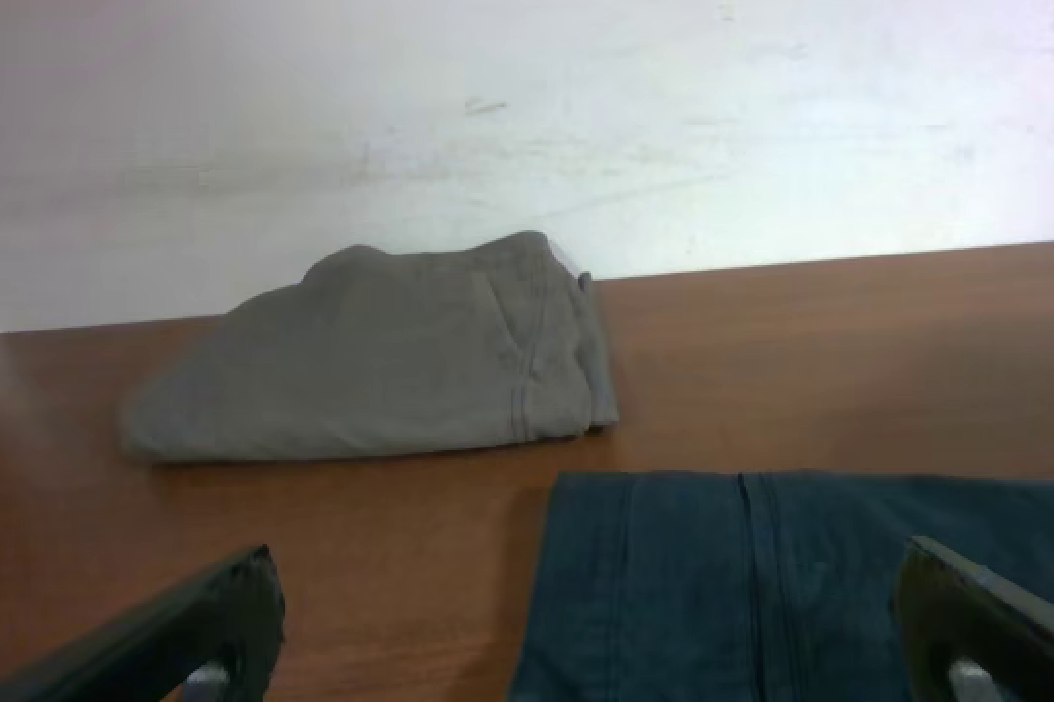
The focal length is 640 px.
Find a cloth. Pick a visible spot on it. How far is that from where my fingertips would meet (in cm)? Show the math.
Where the fingertips would meet: at (584, 577), depth ~ 9.5 cm
Cloth: at (422, 351), depth ~ 46.1 cm
Ahead = object depth - fingertip depth = 46.1 - 9.5 = 36.6 cm
Right of the fingertips ~ -12.1 cm
Down from the fingertips ~ -3.5 cm
Total distance = sqrt(ahead**2 + right**2 + down**2) = sqrt(36.6**2 + (-12.1)**2 + (-3.5)**2) = 38.7 cm
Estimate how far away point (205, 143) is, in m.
0.550
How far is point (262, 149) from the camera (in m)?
0.555
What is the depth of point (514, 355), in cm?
44.8
